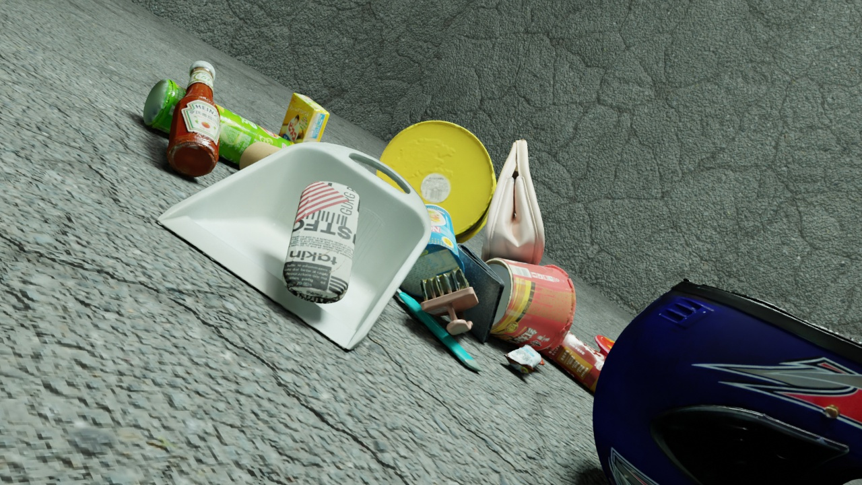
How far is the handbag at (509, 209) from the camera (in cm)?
102.3
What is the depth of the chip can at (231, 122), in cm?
91.1
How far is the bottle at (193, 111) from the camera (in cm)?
79.4
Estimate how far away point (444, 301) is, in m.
0.74
